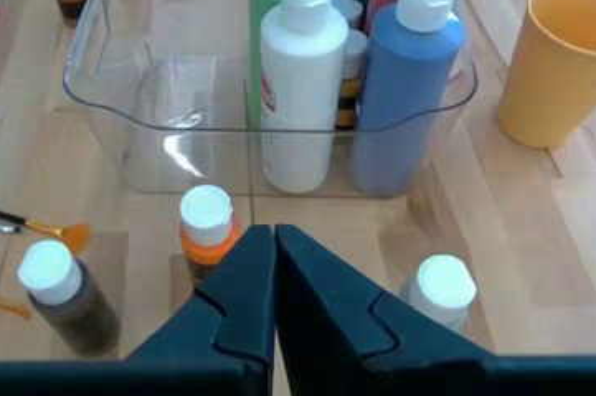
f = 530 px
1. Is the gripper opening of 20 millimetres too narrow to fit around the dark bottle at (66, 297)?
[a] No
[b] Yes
[b] Yes
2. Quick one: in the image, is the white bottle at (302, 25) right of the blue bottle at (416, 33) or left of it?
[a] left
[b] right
[a] left
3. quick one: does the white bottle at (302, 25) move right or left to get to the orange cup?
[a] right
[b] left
[a] right
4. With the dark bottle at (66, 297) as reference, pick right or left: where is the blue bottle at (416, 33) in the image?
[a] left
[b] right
[b] right
